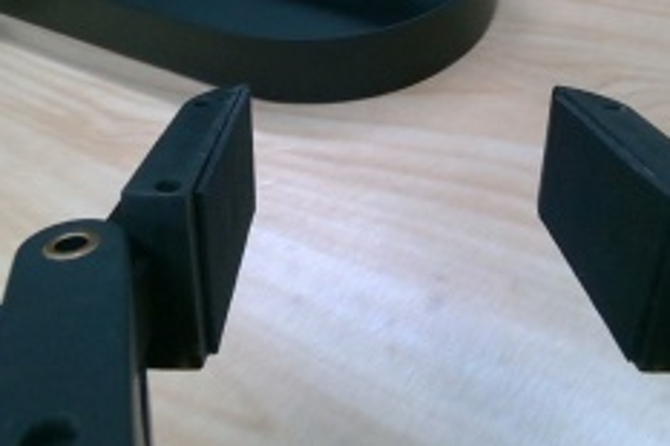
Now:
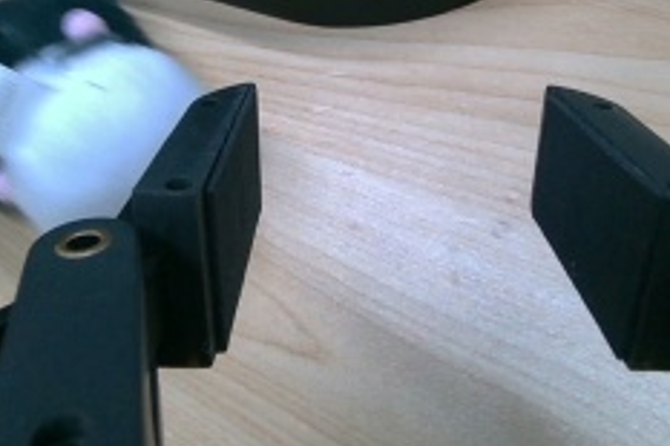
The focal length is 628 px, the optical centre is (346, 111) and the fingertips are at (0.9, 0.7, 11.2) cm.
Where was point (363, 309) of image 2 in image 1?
[308, 380]
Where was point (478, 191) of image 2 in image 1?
[413, 268]
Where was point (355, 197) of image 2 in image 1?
[298, 270]
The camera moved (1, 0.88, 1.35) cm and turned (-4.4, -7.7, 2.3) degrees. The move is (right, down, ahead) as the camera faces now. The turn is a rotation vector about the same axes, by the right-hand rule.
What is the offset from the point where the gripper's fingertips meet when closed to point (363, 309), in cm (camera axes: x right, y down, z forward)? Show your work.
Match in image 1: (308, 380)
Lens distortion: small
With the camera's turn undone = (308, 380) rotated by (4.4, 7.7, -2.3) degrees = (402, 325)
Shift in x = 402 − 363 = 39 px
Pixels from centre = 402 − 346 = 56 px
Depth = (focal length × move right − pixels from centre × move ahead) ÷ shift = (628 × 1 − 56 × 1.35) ÷ 39 = (628 − 75.6) ÷ 39 = 552.4 ÷ 39 = 14.2 cm
Right of the camera = (x − centre x) × depth ÷ focal length = (363 − 346) × 14.2 ÷ 628 = 0.4 cm
Down from the camera = (y − centre y) × depth ÷ focal length = (309 − 111) × 14.2 ÷ 628 = 4.5 cm
Offset = (right, down, depth) − fingertips = (0.4, 4.5, 14.2) − (0.9, 0.7, 11.2) = (-0.5, 3.8, 3.0) cm
Between the fingers? no
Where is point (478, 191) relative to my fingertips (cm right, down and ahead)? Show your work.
Match in image 1: (413, 268)
Lens distortion: small
With the camera's turn undone = (413, 268) rotated by (4.4, 7.7, -2.3) degrees = (504, 216)
Shift in x = 504 − 478 = 26 px
Pixels from centre = 504 − 346 = 158 px
Depth = (focal length × move right − pixels from centre × move ahead) ÷ shift = (628 × 1 − 158 × 1.35) ÷ 26 = (628 − 213.3) ÷ 26 = 414.7 ÷ 26 = 15.9 cm
Right of the camera = (x − centre x) × depth ÷ focal length = (478 − 346) × 15.9 ÷ 628 = 3.3 cm
Down from the camera = (y − centre y) × depth ÷ focal length = (191 − 111) × 15.9 ÷ 628 = 2.0 cm
Offset = (right, down, depth) − fingertips = (3.3, 2.0, 15.9) − (0.9, 0.7, 11.2) = (2.4, 1.3, 4.7) cm
Between the fingers? no
